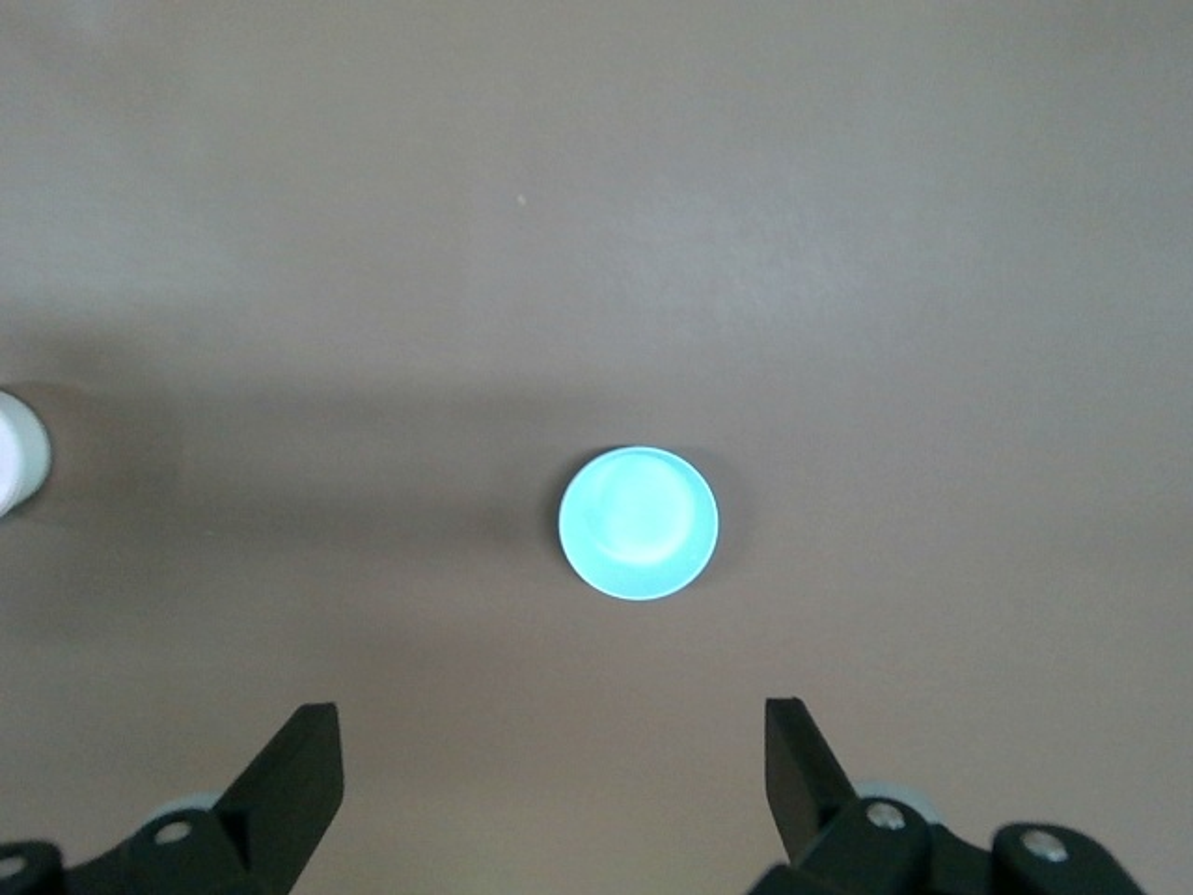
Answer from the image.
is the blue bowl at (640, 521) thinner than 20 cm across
yes
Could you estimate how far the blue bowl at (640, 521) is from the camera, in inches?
Somewhere near 22.7 in.
